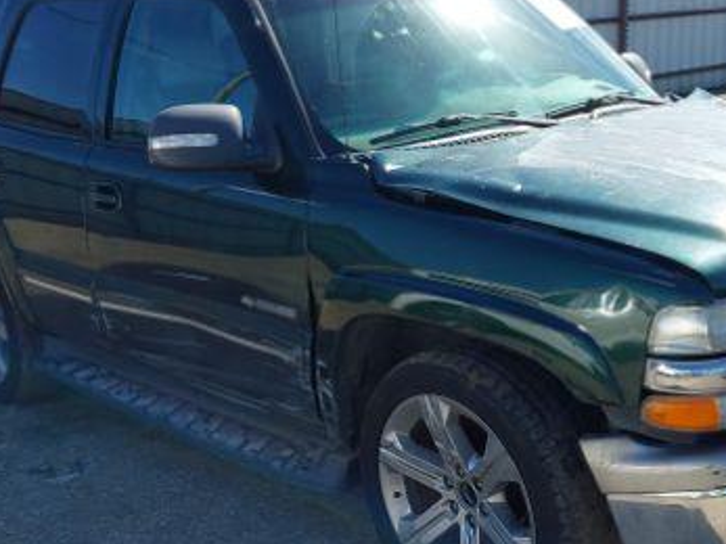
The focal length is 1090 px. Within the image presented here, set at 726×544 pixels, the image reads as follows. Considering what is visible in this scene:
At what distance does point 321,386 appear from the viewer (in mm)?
3559

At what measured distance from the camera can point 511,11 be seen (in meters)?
4.29

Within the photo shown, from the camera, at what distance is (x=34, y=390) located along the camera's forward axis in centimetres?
542

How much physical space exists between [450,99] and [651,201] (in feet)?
3.64

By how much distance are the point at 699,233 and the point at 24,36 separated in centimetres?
336

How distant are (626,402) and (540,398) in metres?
0.31

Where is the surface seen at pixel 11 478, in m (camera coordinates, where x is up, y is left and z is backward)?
(-0.88, 1.50, -4.77)

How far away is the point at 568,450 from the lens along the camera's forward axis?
2847 mm

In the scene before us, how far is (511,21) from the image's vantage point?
13.8ft

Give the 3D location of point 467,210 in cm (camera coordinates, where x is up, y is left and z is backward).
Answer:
(17, -29, -303)

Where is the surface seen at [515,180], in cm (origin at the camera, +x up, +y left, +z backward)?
(26, -43, -307)

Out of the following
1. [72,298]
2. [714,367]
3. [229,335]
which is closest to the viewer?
[714,367]

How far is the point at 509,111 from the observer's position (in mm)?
3826

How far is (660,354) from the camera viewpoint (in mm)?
2588

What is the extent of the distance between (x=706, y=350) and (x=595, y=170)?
75 centimetres

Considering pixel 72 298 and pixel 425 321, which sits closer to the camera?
pixel 425 321

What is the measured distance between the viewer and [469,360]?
3037mm

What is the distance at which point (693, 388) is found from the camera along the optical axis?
8.40 ft

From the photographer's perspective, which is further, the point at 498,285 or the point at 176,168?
the point at 176,168

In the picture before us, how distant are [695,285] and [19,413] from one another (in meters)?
3.93

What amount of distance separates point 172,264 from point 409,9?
1261mm

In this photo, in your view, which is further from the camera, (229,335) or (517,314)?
(229,335)

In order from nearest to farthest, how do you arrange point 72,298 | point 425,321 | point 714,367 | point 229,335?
point 714,367
point 425,321
point 229,335
point 72,298
